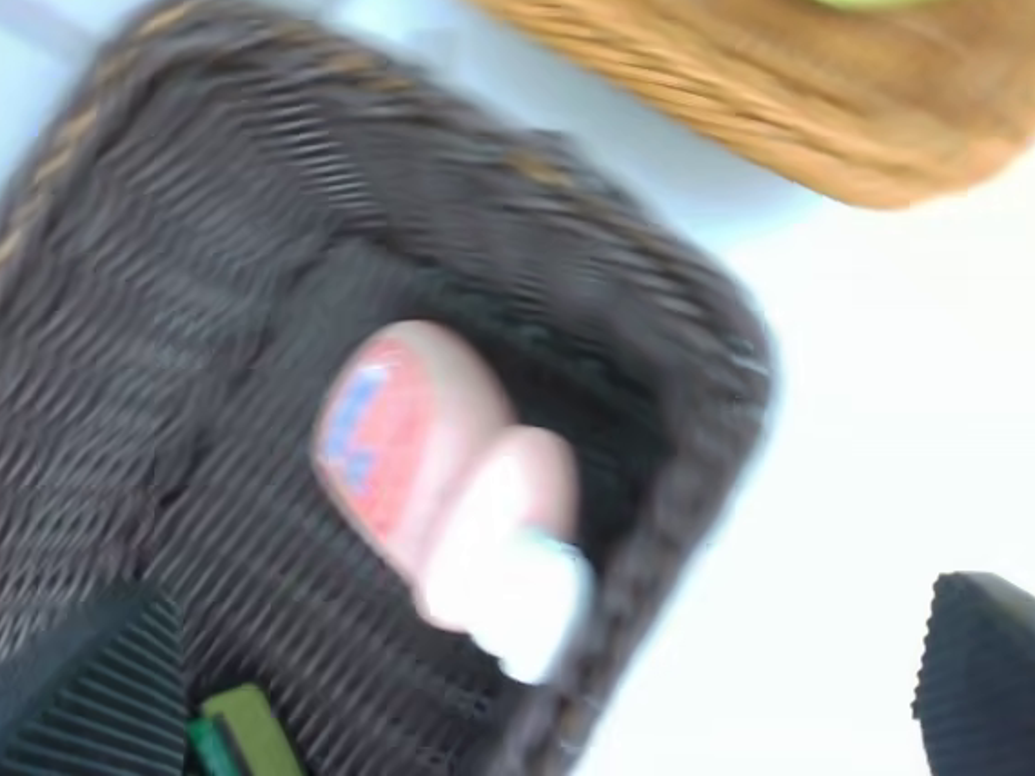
Input: Would a 10 cm slot accommodate the pink bottle widthwise? (yes/no)
Output: yes
Input: Which is farther out, the dark basket near (255, 193) or the pink bottle? Tell me briefly.
Output: Looks like the dark basket.
